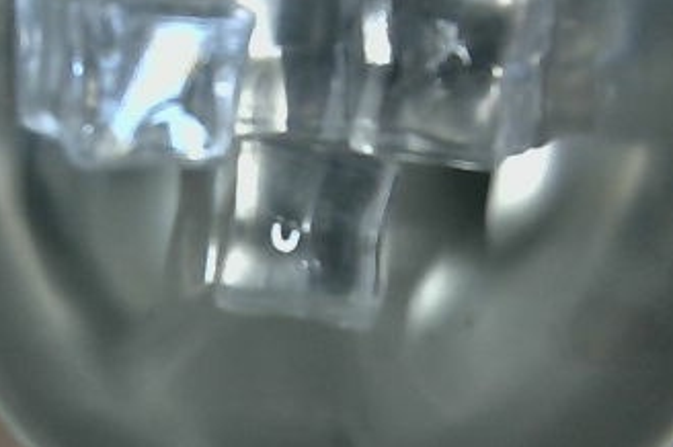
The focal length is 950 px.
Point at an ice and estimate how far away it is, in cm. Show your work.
Position in the image: (128, 70)
Endpoints: (17, 63), (235, 91)
Size in pixels = sqrt((235 - 17)^2 + (91 - 63)^2) = 220 px
Actual size: about 2.4 cm
Depth = focal length * actual size / size in pixels = 950 * 2.4 / 220 = 10.4 cm
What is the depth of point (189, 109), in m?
0.101
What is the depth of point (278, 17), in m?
0.100
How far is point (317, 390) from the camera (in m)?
0.092
